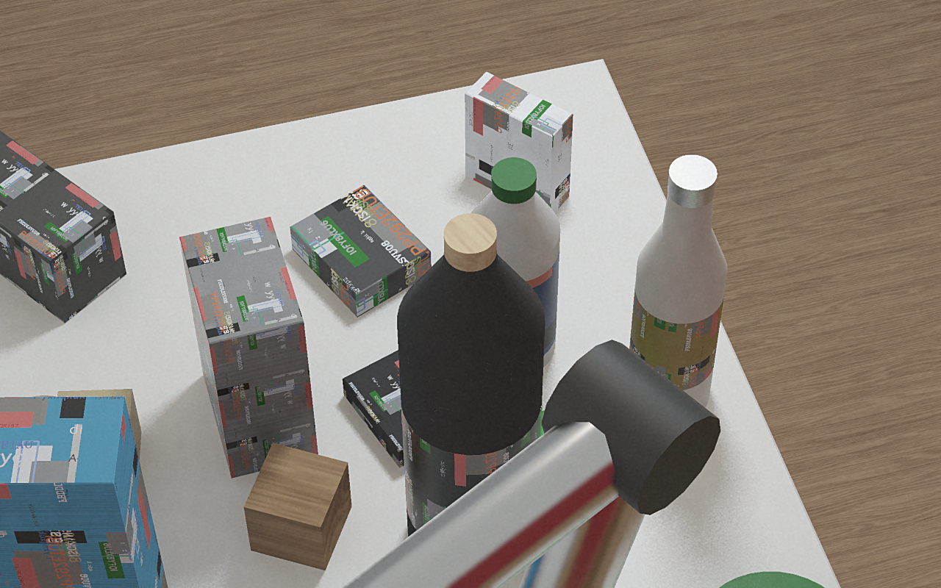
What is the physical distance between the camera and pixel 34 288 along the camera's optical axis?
152.7cm

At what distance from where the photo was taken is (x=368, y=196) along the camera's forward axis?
157.0 centimetres

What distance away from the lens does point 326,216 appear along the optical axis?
5.110ft

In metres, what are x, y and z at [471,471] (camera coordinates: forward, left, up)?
(1.280, -0.001, -0.109)

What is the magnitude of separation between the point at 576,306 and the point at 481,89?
177 mm

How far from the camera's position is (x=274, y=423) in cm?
140.8

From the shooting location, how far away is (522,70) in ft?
9.387

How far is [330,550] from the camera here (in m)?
1.396

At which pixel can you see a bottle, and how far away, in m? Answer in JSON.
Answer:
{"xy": [681, 283], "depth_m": 1.355}

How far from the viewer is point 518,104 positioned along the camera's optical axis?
1539 mm

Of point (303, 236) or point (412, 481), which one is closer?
point (412, 481)

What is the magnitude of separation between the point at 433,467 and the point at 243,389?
0.513 feet

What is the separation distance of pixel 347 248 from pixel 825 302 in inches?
46.94

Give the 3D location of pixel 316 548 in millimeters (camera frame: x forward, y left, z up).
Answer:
(1376, 102, -169)

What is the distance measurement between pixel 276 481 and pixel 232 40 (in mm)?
1612

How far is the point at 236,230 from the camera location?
1.382 m

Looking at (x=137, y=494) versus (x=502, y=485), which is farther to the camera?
(x=137, y=494)

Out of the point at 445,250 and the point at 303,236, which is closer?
the point at 445,250

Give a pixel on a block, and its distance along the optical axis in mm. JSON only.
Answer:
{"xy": [298, 506], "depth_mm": 1363}
